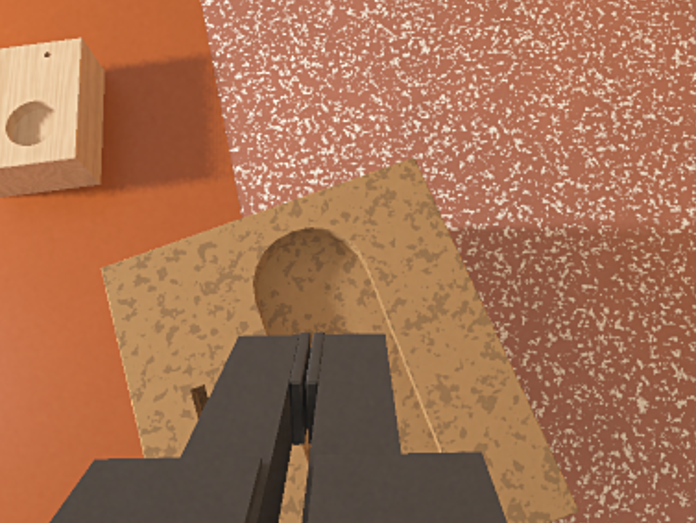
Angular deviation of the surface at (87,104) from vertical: 1 degree
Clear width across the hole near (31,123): 3 cm
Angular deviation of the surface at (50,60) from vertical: 89 degrees
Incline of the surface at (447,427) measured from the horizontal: 0 degrees
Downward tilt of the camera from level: 69 degrees
